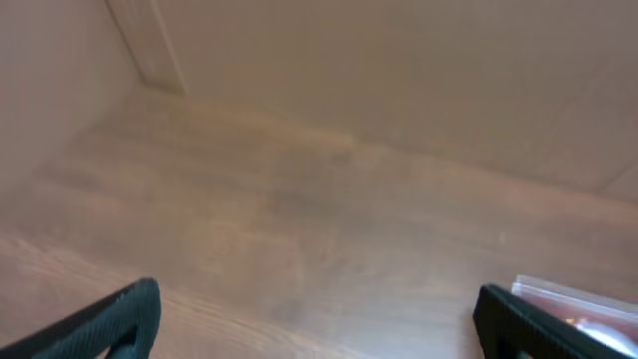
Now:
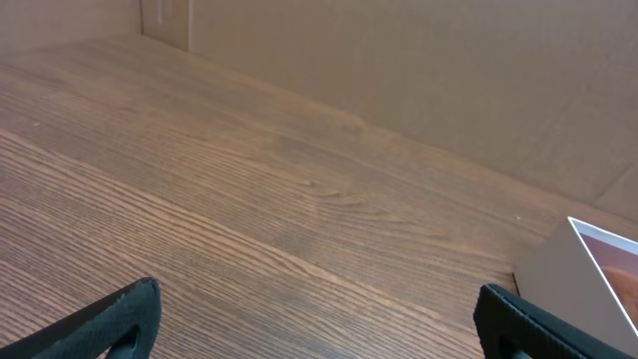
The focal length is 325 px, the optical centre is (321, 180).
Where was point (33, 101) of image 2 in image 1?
[78, 211]
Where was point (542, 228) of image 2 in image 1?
[526, 244]
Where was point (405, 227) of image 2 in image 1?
[381, 277]
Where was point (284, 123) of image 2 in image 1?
[277, 170]
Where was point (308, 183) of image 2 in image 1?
[297, 245]
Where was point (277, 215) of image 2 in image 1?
[271, 290]
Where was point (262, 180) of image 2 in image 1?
[258, 253]
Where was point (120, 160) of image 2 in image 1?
[148, 260]
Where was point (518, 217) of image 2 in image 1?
[502, 235]
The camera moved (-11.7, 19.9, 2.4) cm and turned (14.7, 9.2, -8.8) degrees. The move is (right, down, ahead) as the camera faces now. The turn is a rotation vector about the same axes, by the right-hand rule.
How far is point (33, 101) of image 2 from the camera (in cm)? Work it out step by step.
In image 1: (78, 211)
Lens distortion: small
With the camera's turn undone = (78, 211) rotated by (-14.7, -9.2, 8.8) degrees = (-40, 260)
Parallax in y = 260 - 101 = 159 px
Pixels from centre = 260 - 180 = 80 px
Depth = (focal length × move down - pixels from centre × move ahead) / parallax = (325 × 19.9 - 80 × 2.4) / 159 = (6467.5 - 192) / 159 = 6275.5 / 159 = 39.5 cm
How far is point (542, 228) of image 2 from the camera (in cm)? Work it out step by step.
In image 1: (526, 244)
Lens distortion: small
With the camera's turn undone = (526, 244) rotated by (-14.7, -9.2, 8.8) degrees = (457, 356)
Parallax in y = 356 - 228 = 128 px
Pixels from centre = 356 - 180 = 176 px
Depth = (focal length × move down - pixels from centre × move ahead) / parallax = (325 × 19.9 - 176 × 2.4) / 128 = (6467.5 - 422.4) / 128 = 6045.1 / 128 = 47.2 cm
